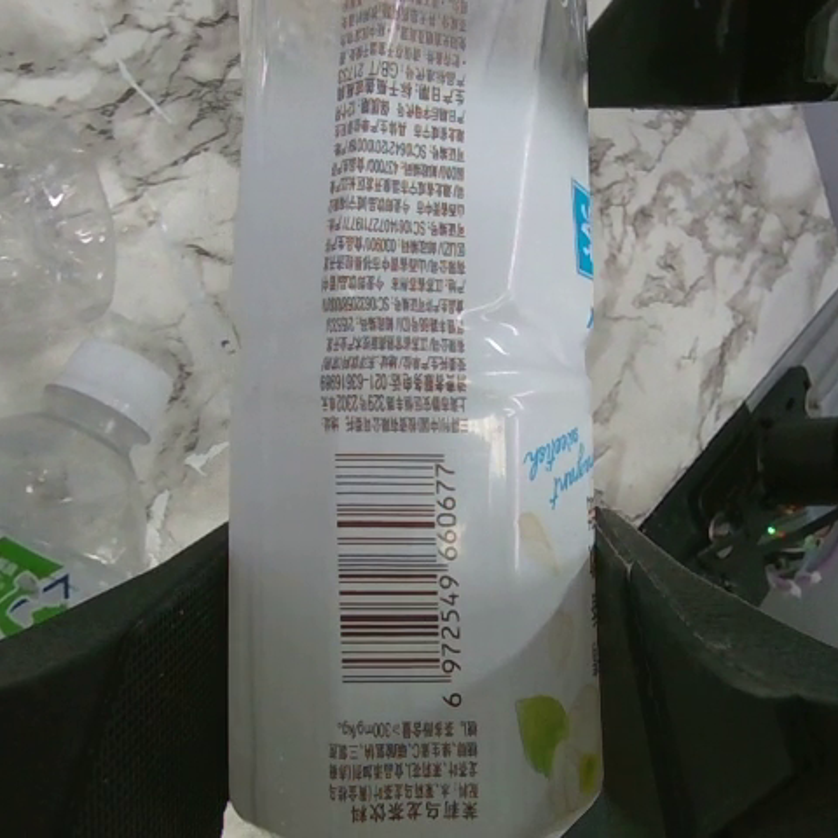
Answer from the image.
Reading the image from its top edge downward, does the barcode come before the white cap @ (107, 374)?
no

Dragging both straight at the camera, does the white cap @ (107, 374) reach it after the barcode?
yes

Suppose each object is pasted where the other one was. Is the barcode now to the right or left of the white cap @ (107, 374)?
left

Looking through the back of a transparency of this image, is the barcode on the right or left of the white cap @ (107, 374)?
left

